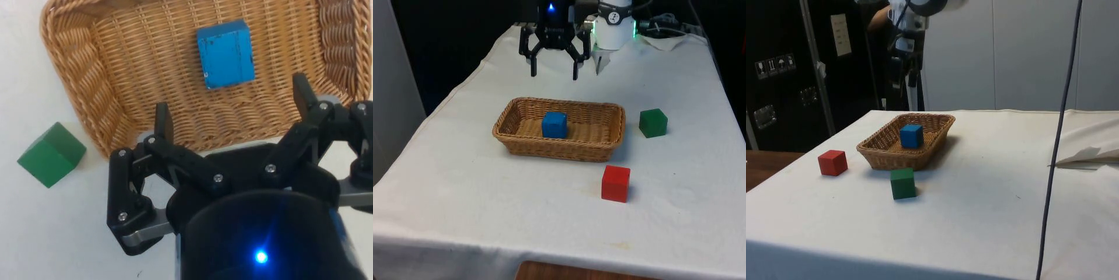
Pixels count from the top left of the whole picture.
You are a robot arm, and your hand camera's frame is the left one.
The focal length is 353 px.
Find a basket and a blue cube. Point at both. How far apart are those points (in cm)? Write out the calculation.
Basket: pixel (81, 70), depth ≈ 37.4 cm
Blue cube: pixel (225, 54), depth ≈ 34.2 cm
Gap across the image ≈ 14.7 cm
Depth gap = 37.4 − 34.2 = 3.2 cm
Total distance = √(gap across the image² + depth gap²) = √(14.7² + 3.2²) = 15.0 cm
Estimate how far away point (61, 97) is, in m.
0.43
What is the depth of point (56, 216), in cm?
51.9
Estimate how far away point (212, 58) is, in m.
0.34
